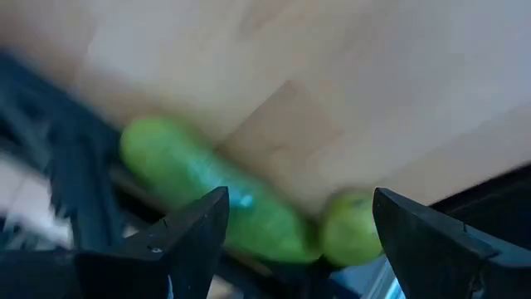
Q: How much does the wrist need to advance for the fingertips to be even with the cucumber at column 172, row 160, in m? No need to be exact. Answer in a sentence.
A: The approach depth from the fingertips to the cucumber at column 172, row 160 is about 0.05 metres.
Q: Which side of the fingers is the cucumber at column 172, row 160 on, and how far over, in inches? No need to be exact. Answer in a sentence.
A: In the left-right direction, the cucumber at column 172, row 160 is displaced from the claw by 3 inches left.
